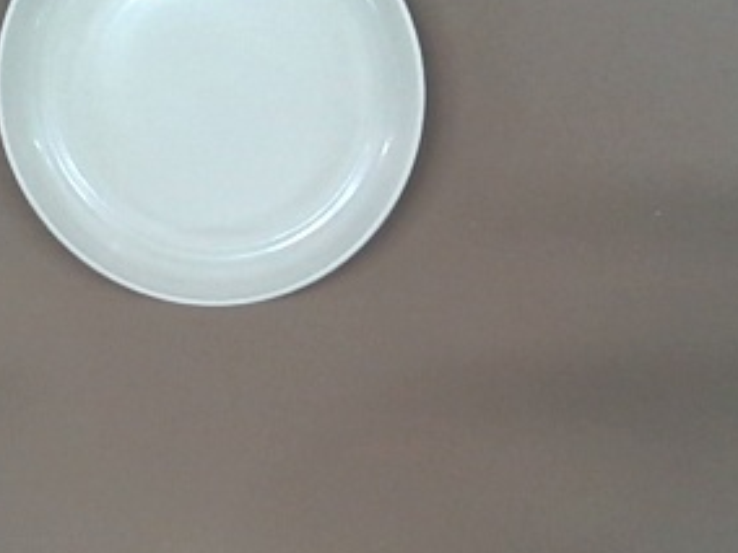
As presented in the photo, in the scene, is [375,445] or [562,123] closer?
[562,123]

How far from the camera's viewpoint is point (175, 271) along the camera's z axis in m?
0.498

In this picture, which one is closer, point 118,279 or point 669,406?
point 118,279

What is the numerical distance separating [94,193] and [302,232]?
0.104 metres

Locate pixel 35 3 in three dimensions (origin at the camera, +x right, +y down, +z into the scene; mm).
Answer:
(-152, -124, 450)

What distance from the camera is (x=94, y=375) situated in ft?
1.728

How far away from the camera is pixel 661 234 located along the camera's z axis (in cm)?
51.8

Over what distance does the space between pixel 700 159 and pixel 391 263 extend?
0.525 ft

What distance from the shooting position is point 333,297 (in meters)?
0.520

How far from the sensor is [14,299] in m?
0.512

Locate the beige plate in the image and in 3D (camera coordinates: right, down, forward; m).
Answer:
(209, 92), at (-0.077, -0.088, 0.481)

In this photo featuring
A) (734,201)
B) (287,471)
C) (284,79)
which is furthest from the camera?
(287,471)

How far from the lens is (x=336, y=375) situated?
0.533m

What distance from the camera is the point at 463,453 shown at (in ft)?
1.808

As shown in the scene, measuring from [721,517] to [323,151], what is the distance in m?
0.304

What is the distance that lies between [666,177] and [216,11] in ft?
0.767

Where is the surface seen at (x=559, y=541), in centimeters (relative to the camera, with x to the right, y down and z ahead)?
(10.7, 15.0, 57.0)

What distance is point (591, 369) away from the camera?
1.768 ft
